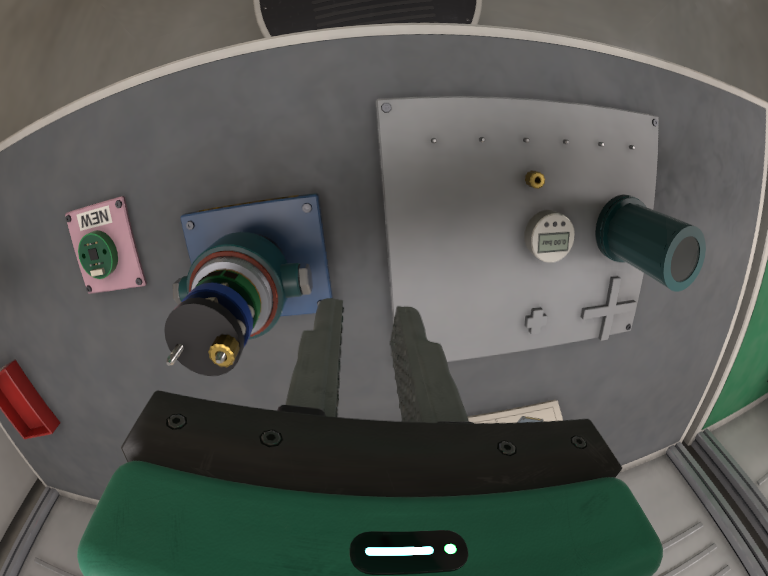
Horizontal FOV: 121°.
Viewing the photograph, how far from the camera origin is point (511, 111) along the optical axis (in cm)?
27.5

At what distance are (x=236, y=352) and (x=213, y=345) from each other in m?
0.014

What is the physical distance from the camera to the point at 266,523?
1.86 inches

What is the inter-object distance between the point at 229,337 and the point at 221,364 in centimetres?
1.6

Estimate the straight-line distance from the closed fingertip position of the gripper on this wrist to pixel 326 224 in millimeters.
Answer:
172

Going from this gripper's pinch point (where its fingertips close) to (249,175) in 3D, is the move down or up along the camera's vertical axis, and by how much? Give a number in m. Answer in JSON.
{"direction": "up", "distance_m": 0.113}

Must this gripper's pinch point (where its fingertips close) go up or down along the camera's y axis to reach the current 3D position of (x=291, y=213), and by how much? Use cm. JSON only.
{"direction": "up", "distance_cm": 7.8}

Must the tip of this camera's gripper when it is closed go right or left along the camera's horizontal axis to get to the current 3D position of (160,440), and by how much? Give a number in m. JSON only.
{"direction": "left", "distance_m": 0.036}

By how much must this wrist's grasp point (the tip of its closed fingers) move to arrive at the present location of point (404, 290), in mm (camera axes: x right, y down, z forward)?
(27, -13, 172)

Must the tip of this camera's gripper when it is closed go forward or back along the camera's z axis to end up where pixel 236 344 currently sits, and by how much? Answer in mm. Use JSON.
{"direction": "forward", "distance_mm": 26}

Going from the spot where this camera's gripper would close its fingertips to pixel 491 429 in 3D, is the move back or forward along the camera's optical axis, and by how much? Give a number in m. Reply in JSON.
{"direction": "back", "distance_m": 0.087}

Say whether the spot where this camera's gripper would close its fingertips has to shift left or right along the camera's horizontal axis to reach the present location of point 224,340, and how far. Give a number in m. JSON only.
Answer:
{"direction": "left", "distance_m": 0.080}

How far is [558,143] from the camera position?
0.288 metres

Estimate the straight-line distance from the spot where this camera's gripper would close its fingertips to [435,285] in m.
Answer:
0.182

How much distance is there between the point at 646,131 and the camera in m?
0.283

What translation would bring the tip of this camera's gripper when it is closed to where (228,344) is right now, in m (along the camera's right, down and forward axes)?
(-0.077, 0.015, 0.020)

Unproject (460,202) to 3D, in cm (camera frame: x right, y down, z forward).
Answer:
(6.7, -7.5, 30.6)

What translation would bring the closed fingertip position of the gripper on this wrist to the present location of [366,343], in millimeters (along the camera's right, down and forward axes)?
(-10, 41, 202)

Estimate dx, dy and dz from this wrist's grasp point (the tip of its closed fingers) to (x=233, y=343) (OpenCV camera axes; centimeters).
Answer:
(-7.6, 1.5, 2.4)

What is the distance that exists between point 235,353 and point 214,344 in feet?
0.043
